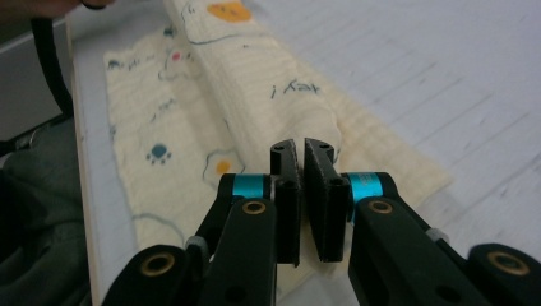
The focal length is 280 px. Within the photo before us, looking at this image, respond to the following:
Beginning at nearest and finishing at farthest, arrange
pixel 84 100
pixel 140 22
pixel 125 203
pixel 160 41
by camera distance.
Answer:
1. pixel 125 203
2. pixel 84 100
3. pixel 160 41
4. pixel 140 22

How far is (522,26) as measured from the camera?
0.597ft

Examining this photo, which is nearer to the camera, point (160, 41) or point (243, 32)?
point (243, 32)

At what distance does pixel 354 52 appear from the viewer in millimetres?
205

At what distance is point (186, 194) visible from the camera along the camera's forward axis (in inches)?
6.60

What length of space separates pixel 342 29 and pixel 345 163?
128 mm

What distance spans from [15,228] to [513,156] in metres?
0.42

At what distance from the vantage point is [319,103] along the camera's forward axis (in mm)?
152

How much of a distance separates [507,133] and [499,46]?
0.237ft

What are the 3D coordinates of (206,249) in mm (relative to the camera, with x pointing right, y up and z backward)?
(-15, -23, -66)

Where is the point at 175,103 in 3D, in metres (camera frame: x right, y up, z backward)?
(-0.076, 0.039, -0.221)

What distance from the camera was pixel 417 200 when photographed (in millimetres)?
133

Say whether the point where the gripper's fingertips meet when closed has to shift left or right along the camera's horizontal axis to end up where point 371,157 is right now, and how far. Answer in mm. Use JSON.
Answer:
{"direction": "right", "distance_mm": 47}

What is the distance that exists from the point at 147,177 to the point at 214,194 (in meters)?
0.05

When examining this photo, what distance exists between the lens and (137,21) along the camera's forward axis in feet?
1.08

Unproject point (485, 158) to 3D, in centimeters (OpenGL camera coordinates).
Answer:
(10.7, -0.3, -13.7)

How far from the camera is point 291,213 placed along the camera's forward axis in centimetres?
7.8

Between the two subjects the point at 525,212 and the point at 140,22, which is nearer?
the point at 525,212

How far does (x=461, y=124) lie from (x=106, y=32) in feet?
1.23

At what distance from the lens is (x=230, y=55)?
0.652ft

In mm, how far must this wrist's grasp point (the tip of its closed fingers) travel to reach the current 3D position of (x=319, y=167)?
27

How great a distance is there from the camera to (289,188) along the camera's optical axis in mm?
77

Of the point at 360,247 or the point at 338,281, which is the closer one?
the point at 360,247

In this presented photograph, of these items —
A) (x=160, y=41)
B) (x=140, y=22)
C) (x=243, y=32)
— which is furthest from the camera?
(x=140, y=22)

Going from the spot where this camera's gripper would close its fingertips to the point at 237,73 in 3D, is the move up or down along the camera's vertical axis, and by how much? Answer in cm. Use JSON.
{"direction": "up", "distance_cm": 5.9}

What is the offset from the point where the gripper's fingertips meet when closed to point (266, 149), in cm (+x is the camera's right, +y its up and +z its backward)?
(-1.1, 0.8, -3.1)

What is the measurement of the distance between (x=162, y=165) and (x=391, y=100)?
0.504 feet
